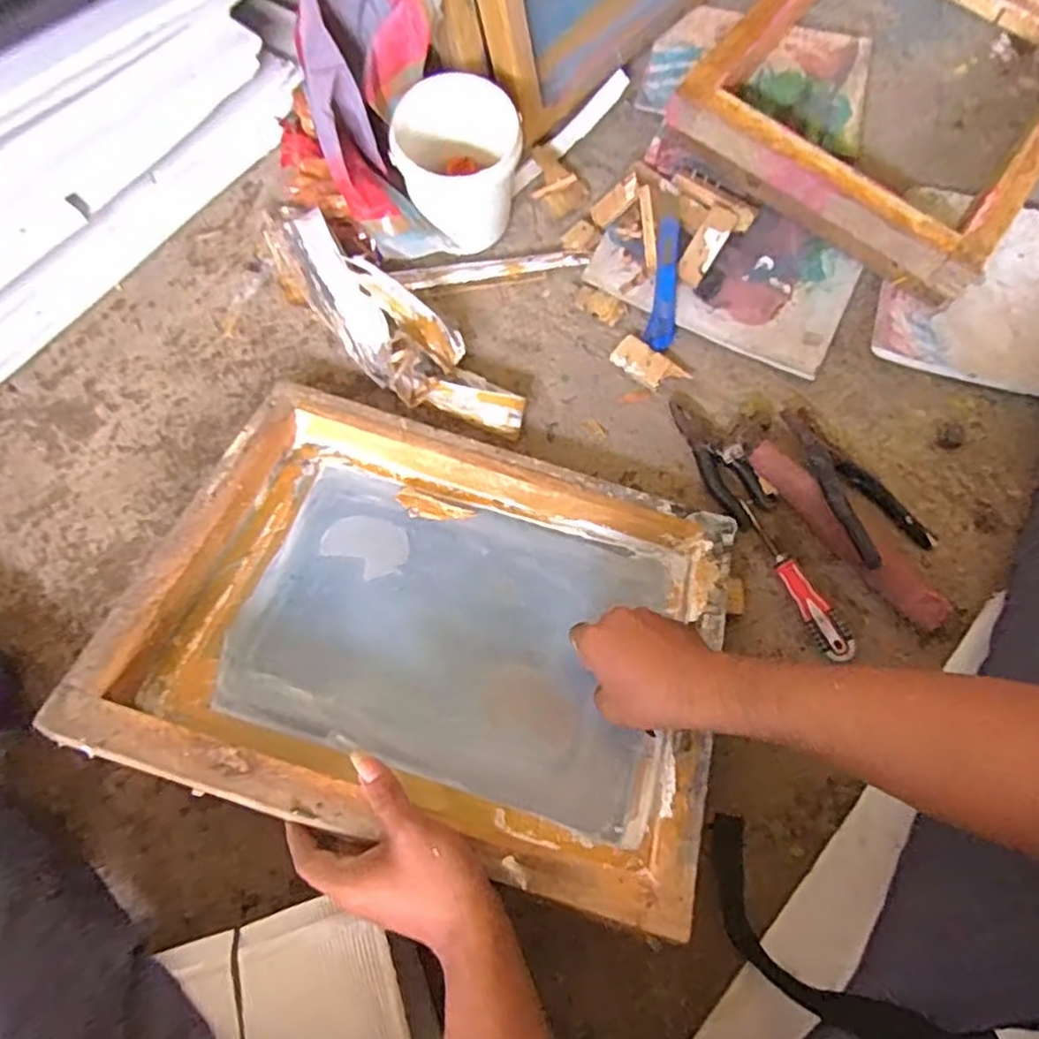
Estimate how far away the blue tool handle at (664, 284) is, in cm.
74.0
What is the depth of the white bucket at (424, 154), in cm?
71.6
